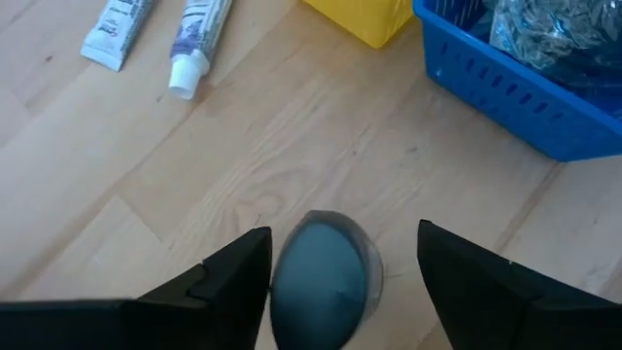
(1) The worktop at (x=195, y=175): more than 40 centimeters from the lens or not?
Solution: nope
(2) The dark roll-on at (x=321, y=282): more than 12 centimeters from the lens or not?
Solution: nope
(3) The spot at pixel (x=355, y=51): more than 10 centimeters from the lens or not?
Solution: yep
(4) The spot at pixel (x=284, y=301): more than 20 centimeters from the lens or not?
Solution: nope
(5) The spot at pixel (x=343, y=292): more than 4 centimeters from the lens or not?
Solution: yep
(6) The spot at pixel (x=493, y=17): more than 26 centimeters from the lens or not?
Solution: nope
